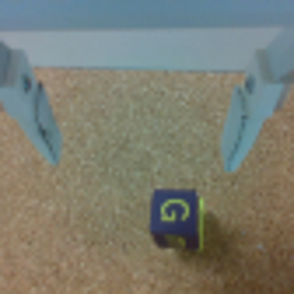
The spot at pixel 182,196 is 6.8 cm above the table.
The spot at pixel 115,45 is 1.8 cm above the table.
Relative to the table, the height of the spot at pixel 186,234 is 6.5 cm.
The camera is 31.5 cm above the table.
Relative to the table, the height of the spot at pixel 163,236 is 6.0 cm.
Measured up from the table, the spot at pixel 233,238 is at 0.0 cm.
